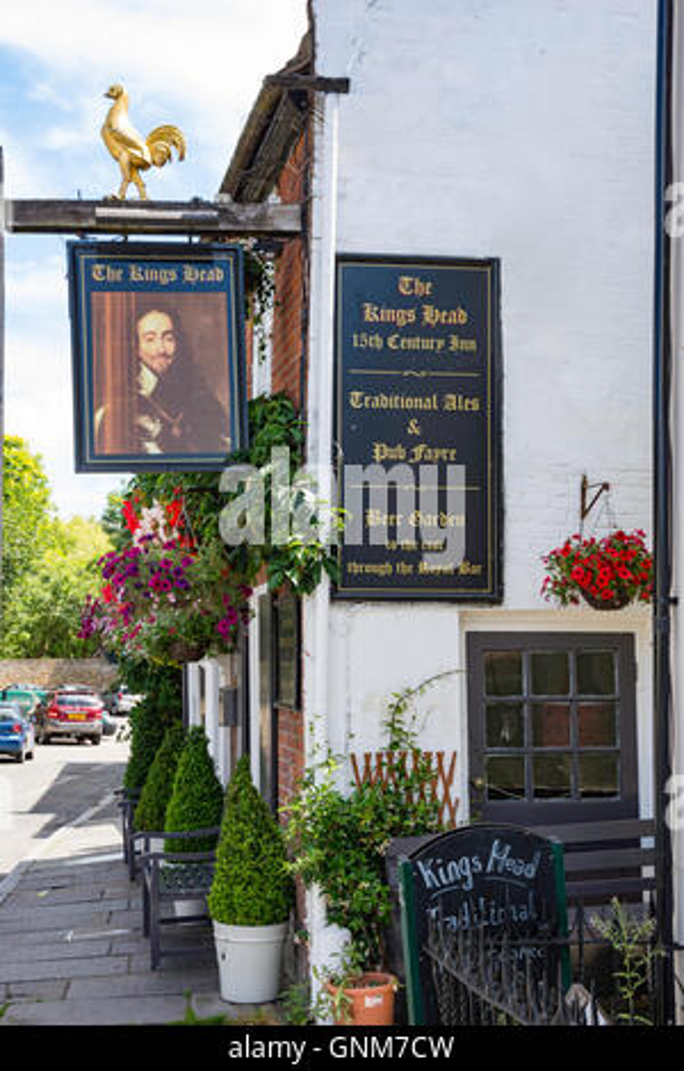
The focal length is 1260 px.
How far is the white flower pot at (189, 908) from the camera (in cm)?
996.1
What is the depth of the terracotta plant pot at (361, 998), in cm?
631.6
